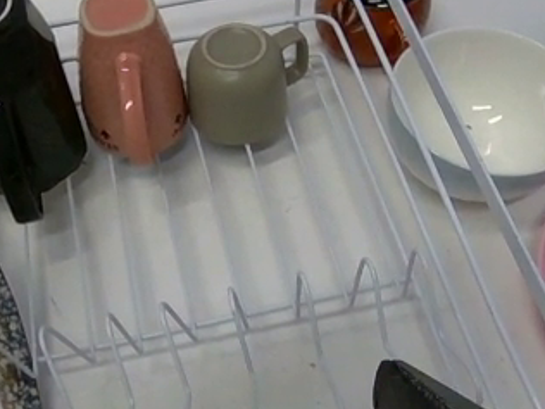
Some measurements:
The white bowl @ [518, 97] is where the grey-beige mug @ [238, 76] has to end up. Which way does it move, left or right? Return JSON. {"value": "right"}
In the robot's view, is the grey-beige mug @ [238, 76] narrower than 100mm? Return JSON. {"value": true}
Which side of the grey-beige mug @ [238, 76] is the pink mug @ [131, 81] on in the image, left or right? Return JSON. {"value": "left"}
